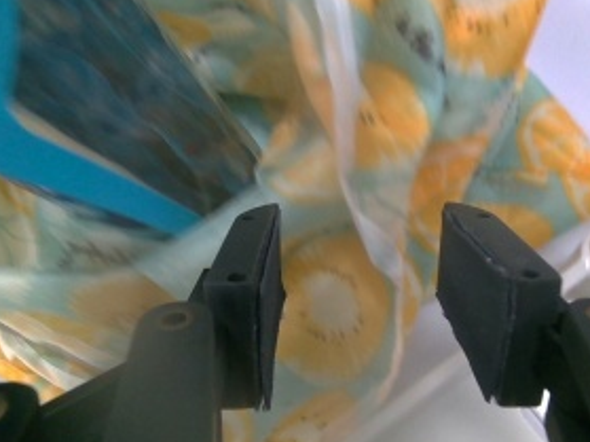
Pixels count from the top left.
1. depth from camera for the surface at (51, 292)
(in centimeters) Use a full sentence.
The camera is separated from the surface at (51, 292) by 15.0 centimeters.
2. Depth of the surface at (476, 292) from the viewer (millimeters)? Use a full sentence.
Measured from the camera, the surface at (476, 292) is 79 millimeters away.
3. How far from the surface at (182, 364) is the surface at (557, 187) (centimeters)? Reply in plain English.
Straight-line distance, the surface at (557, 187) to the surface at (182, 364): 15.6 centimeters.
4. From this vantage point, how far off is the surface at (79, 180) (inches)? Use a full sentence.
The surface at (79, 180) sits 3.8 inches from the camera.
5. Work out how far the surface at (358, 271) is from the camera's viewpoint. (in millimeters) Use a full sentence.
From the viewpoint of this photo, the surface at (358, 271) is 122 millimeters away.
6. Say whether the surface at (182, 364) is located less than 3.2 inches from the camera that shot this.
yes
